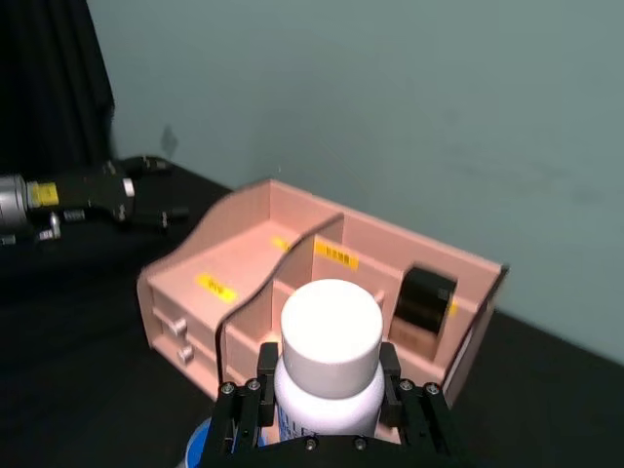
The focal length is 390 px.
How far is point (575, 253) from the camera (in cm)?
42.7
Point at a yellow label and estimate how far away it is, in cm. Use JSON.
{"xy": [324, 249], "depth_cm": 36.9}
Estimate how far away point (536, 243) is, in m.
0.449
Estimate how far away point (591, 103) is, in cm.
37.1
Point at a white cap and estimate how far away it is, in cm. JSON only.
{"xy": [332, 324], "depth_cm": 12.7}
